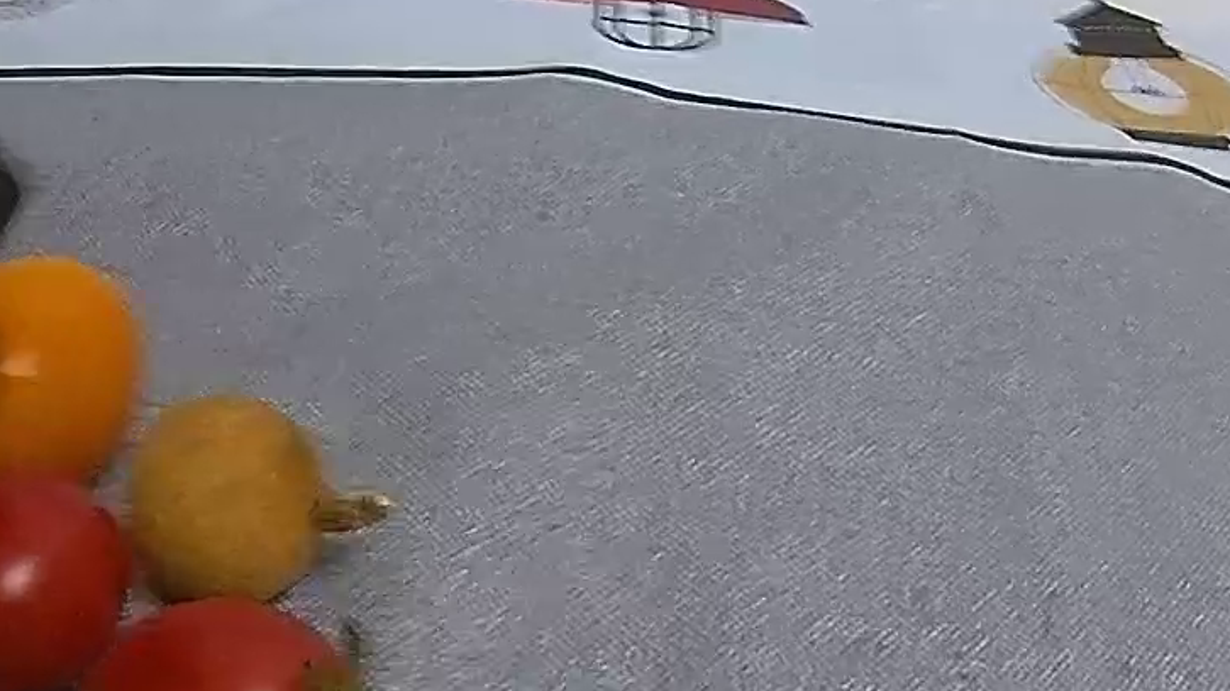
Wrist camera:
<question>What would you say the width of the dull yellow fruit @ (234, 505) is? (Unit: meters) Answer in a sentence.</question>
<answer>The dull yellow fruit @ (234, 505) has a width of 0.028 meters.</answer>
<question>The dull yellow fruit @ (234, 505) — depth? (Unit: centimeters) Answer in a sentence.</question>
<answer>Relative to the camera, the dull yellow fruit @ (234, 505) sits at a depth of 16.2 centimeters.</answer>
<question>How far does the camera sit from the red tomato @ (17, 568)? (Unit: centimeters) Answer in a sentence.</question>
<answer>From the lens, the red tomato @ (17, 568) is about 15.1 centimeters away.</answer>
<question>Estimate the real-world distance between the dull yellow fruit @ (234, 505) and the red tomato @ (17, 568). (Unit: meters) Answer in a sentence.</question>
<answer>Going straight from the dull yellow fruit @ (234, 505) to the red tomato @ (17, 568) covers 0.029 meters.</answer>
